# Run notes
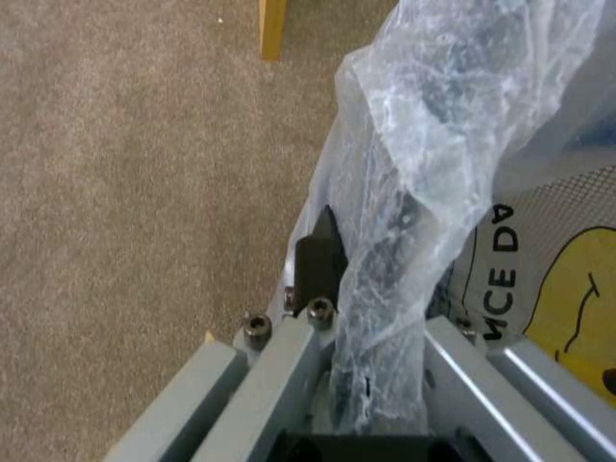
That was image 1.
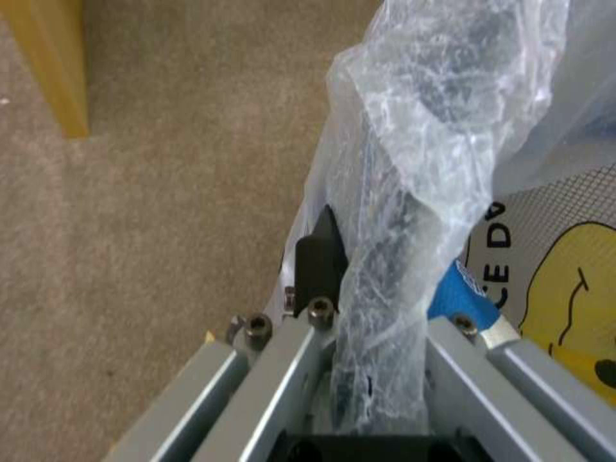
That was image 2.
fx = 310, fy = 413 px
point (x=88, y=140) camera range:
14.9 in
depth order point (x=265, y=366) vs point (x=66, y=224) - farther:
point (x=66, y=224)
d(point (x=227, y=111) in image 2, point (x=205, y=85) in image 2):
1.7 in
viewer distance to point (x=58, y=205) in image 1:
13.5 in
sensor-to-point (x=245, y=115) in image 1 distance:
16.3 in
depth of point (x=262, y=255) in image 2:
15.4 in
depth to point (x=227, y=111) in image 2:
17.1 in
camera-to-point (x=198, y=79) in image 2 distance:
17.2 in
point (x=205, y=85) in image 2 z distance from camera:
17.2 in
